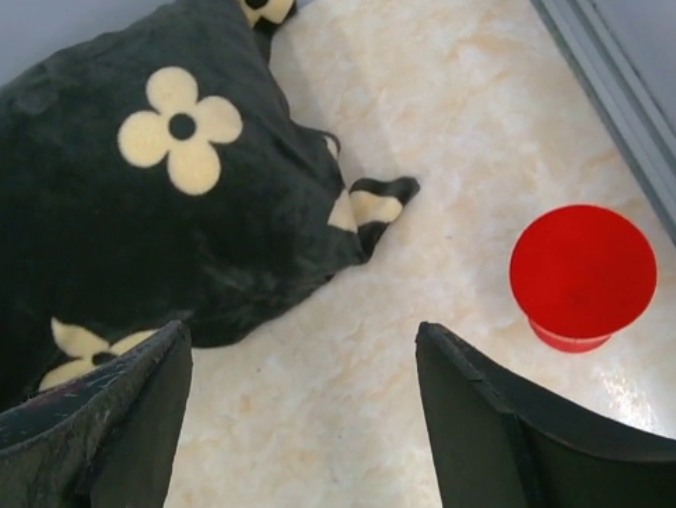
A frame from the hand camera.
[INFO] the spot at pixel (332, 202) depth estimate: 496 mm.
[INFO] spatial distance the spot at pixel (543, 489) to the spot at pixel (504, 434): 13 mm.
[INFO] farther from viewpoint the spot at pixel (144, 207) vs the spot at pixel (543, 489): The spot at pixel (144, 207).
